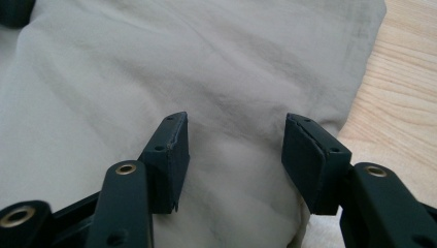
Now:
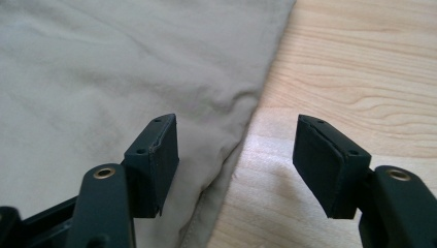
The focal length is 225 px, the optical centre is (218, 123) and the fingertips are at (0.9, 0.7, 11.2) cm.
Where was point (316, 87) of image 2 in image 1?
[403, 121]
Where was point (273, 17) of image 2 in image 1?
[361, 29]
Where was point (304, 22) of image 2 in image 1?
[386, 38]
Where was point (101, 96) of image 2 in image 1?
[148, 98]
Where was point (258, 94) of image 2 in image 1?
[341, 124]
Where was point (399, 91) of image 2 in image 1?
out of view
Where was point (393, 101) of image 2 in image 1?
out of view
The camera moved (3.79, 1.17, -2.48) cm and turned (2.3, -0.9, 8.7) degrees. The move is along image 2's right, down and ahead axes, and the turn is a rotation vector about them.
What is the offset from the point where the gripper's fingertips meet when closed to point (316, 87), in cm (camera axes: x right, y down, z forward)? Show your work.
In image 1: (403, 121)
Lens distortion: small
Corrected for the turn = (403, 121) rotated by (-2.3, 0.9, -8.7) degrees = (407, 101)
Parallax in x = 407 − 316 = 91 px
Pixels from centre = 407 − 218 = 189 px
Depth = (focal length × move right − pixels from centre × move ahead) / parallax = (225 × 3.79 − 189 × (-2.48)) / 91 = (852.75 − (-468.72)) / 91 = 1321.47 / 91 = 14.5 cm
Right of the camera = (x − centre x) × depth / focal length = (316 − 218) × 14.5 / 225 = 6.3 cm
Down from the camera = (y − centre y) × depth / focal length = (87 − 123) × 14.5 / 225 = -2.3 cm
From the fingertips = (right, down, depth) − fingertips = (6.3, -2.3, 14.5) − (0.9, 0.7, 11.2) = (5.4, -3.0, 3.3) cm
Between the fingers? no
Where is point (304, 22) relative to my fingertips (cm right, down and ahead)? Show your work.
In image 1: (386, 38)
Lens distortion: small
Corrected for the turn = (386, 38) rotated by (-2.3, 0.9, -8.7) degrees = (375, 23)
Parallax in x = 375 − 304 = 71 px
Pixels from centre = 375 − 218 = 157 px
Depth = (focal length × move right − pixels from centre × move ahead) / parallax = (225 × 3.79 − 157 × (-2.48)) / 71 = (852.75 − (-389.36)) / 71 = 1242.11 / 71 = 17.5 cm
Right of the camera ≈ 6.8 cm
Down from the camera ≈ -8.0 cm
From the fingertips = (right, down, depth) − fingertips = (6.8, -8.0, 17.5) − (0.9, 0.7, 11.2) = (5.9, -8.7, 6.3) cm
Between the fingers? no
